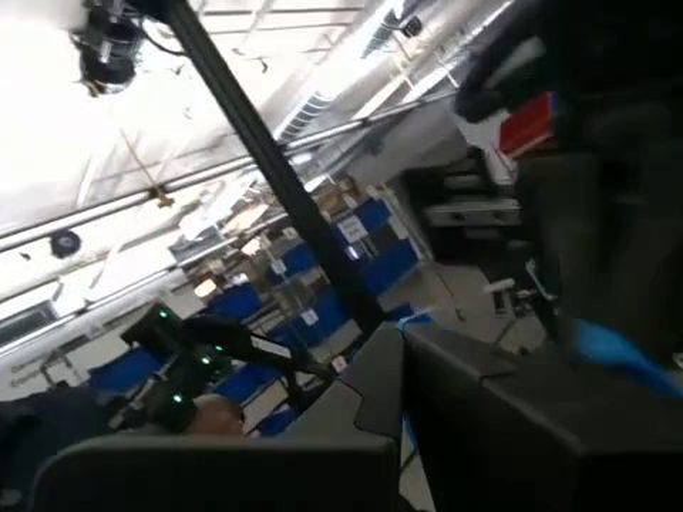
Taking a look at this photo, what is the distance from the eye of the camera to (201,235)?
4307 millimetres

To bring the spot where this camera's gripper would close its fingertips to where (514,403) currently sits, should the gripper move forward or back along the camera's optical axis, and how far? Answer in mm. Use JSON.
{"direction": "back", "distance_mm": 56}

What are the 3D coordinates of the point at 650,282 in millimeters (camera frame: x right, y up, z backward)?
(88, -7, -127)

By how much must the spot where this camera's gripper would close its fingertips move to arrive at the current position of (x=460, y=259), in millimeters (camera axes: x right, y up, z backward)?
(44, 17, -113)

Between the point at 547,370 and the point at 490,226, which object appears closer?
the point at 547,370

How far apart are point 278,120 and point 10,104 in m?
2.296

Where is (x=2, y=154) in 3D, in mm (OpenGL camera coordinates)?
(-2253, 675, -3102)

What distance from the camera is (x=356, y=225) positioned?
458.1 cm

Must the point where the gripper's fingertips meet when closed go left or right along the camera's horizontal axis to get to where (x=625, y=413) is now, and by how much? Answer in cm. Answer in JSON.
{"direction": "right", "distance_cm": 1.8}

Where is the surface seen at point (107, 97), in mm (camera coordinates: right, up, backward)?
(-1615, 1095, -3213)

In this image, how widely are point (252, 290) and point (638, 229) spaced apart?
12.190 ft

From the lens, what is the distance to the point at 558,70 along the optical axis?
177 millimetres

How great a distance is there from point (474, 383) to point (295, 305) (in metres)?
3.731

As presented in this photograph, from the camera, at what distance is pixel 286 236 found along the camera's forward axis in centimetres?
408.0

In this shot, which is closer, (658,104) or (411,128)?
(658,104)

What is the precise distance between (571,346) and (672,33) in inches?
4.33

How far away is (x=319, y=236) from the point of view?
2.045 ft

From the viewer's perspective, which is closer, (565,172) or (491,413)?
(491,413)

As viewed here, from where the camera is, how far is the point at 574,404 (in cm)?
5.4

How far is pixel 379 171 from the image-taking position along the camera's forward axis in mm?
4970

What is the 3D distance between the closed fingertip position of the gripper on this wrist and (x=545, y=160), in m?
0.102

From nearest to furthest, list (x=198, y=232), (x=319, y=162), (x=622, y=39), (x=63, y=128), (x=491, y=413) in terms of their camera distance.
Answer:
(x=491, y=413)
(x=622, y=39)
(x=63, y=128)
(x=198, y=232)
(x=319, y=162)

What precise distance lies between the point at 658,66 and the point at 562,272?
0.081m

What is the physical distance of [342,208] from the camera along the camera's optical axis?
460.4cm

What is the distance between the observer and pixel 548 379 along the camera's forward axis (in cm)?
6.3

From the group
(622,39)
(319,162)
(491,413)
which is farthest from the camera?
(319,162)

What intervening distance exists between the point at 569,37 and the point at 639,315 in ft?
0.347
